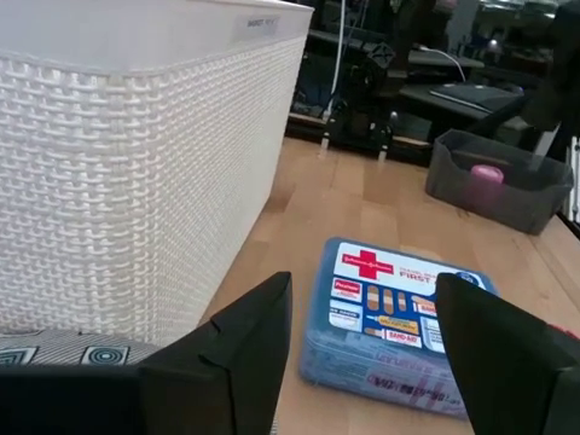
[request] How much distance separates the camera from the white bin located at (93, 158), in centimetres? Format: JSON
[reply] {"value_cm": 13.8}
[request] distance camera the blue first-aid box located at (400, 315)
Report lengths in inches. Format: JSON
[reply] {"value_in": 11.1}
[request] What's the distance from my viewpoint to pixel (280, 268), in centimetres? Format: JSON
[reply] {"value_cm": 40.2}
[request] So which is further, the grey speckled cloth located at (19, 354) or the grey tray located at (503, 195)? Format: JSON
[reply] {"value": "grey tray"}
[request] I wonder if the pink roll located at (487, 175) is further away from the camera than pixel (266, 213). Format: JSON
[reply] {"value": true}
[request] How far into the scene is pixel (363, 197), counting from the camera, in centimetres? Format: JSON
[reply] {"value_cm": 60.6}
